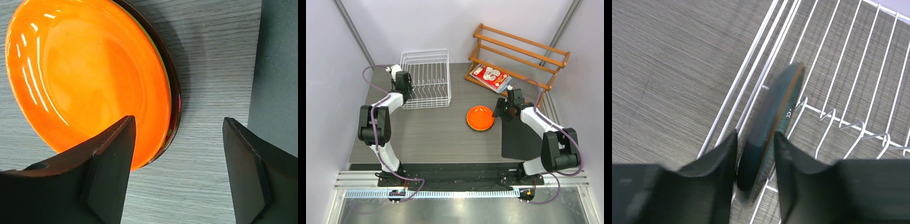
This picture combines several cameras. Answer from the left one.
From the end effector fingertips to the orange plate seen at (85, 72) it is 0.102 metres.
